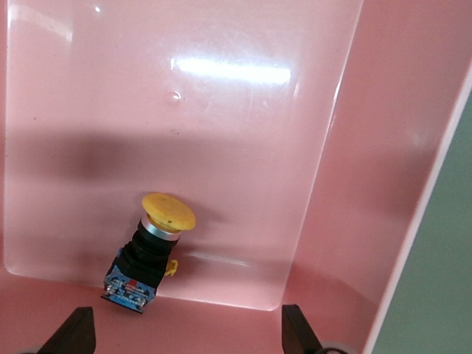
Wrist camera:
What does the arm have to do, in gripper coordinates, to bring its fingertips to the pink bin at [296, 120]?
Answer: right: 7.2 cm; up: 10.7 cm; forward: 7.0 cm
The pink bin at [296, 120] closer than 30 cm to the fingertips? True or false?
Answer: true
